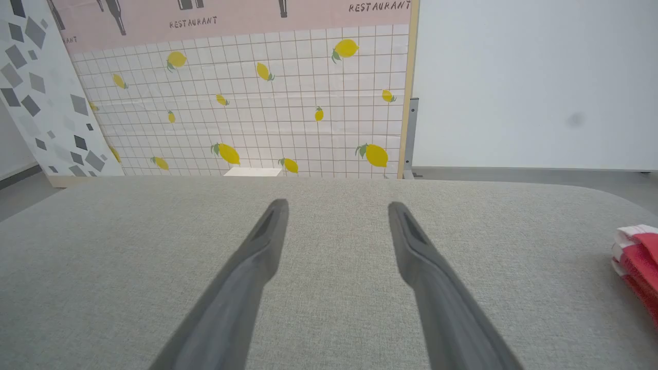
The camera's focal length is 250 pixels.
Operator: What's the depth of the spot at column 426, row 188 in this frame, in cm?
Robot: 39.9 centimetres
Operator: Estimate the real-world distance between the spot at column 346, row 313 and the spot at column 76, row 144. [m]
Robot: 1.552 metres
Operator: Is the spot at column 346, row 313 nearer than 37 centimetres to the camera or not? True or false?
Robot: True
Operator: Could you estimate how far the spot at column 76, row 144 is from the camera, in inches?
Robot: 45.4 inches
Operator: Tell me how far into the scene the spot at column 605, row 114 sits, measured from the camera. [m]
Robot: 0.877 metres
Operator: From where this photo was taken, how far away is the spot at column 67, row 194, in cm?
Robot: 47.9 centimetres
